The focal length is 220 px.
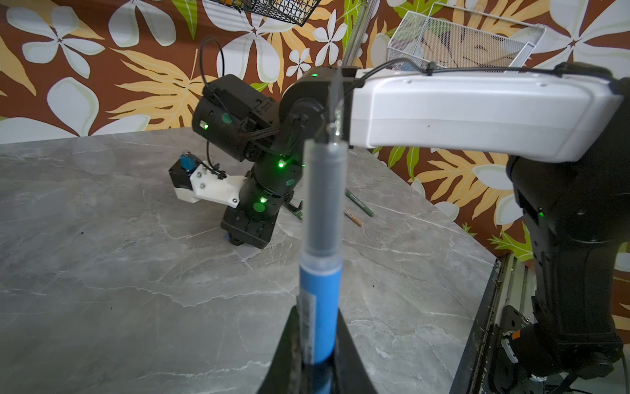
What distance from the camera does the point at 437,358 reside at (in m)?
0.35

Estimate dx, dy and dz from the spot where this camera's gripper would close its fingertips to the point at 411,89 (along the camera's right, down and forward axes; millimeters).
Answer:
(78, -129, 81)

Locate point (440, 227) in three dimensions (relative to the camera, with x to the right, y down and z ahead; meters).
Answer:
(0.346, 0.083, 0.601)

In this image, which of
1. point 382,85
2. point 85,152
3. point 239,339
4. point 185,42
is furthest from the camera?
point 185,42

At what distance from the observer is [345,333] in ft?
0.25

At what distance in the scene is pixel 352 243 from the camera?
0.46m

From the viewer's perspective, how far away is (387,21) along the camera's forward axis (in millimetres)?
675

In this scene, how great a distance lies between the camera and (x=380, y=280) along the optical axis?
1.376ft

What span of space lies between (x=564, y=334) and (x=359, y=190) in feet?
1.36

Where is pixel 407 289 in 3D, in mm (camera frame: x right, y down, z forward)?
(180, 171, 424)

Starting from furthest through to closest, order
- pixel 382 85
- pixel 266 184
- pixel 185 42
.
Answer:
pixel 185 42 > pixel 266 184 > pixel 382 85

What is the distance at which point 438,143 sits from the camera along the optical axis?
7.47 inches

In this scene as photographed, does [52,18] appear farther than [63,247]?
Yes

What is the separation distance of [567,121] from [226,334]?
15.41 inches

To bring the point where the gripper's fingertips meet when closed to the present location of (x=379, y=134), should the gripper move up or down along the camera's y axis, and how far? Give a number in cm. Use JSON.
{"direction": "up", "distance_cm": 9.9}

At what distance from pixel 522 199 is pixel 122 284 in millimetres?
491

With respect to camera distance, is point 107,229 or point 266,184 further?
point 107,229

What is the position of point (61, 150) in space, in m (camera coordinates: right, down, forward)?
(-0.446, -0.073, 0.390)

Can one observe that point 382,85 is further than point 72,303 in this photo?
No

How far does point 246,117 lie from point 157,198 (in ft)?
0.90

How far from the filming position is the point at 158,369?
0.24 meters

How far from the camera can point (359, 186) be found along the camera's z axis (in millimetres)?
609

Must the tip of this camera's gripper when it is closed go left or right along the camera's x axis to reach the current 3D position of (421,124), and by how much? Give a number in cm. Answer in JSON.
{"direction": "right", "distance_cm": 9.0}

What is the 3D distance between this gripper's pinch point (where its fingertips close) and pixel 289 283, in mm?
279

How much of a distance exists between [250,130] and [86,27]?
14.65 inches

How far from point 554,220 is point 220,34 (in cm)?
61.4

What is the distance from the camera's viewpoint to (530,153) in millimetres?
175
